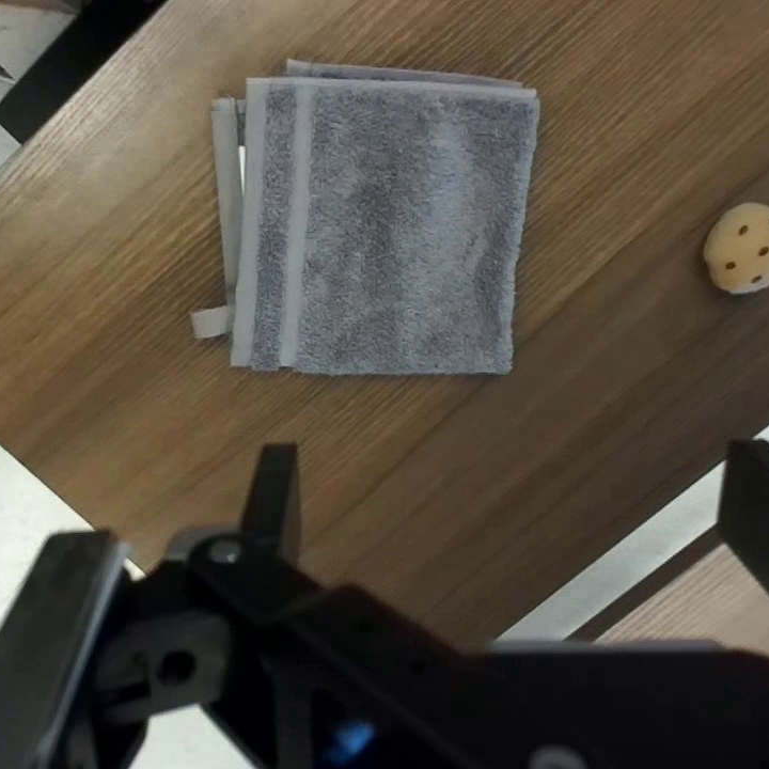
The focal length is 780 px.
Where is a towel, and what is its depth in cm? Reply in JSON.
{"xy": [385, 158], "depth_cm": 44.4}
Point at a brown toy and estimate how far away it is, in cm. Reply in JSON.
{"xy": [750, 244], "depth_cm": 46.1}
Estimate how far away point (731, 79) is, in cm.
46.0
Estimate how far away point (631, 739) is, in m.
0.081
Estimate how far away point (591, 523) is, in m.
0.535
